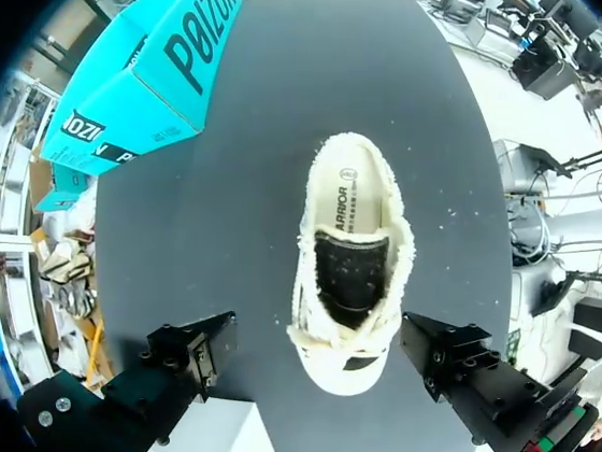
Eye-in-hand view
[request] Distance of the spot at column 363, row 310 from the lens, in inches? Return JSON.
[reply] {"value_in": 6.4}
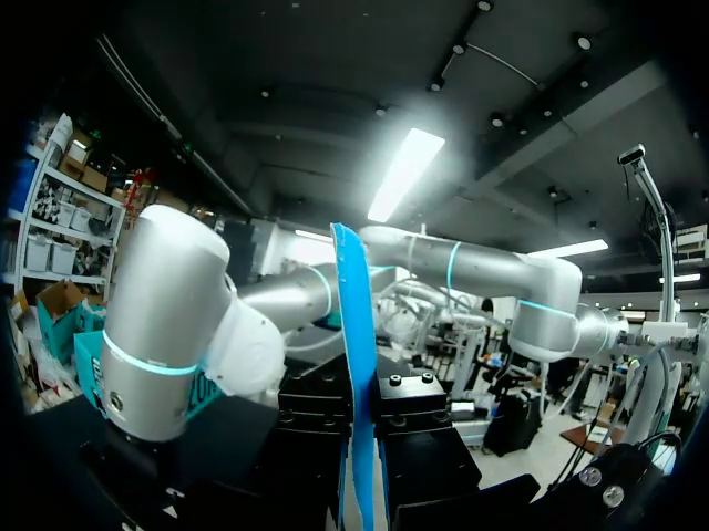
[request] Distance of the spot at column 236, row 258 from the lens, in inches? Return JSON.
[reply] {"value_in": 66.9}
